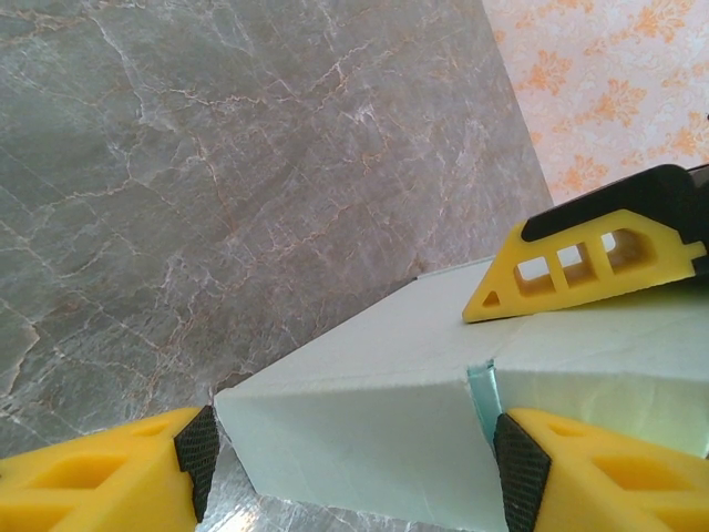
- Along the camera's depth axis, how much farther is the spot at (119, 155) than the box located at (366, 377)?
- 1.3 inches
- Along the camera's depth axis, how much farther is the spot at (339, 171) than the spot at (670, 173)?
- 5.7 inches
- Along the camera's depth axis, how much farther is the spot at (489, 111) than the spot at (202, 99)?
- 10.6 inches
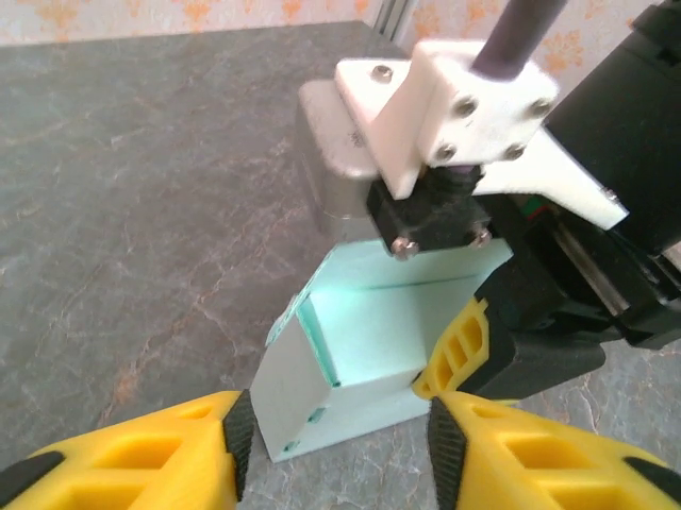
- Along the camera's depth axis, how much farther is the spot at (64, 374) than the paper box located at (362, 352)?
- 2.4 inches
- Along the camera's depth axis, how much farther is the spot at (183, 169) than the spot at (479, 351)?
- 7.9 inches
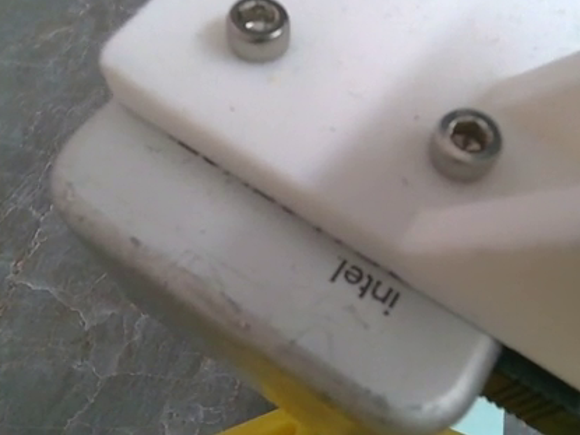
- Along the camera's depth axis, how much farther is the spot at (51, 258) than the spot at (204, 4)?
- 8.1 inches
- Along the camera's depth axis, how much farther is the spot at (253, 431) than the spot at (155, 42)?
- 1.0 inches
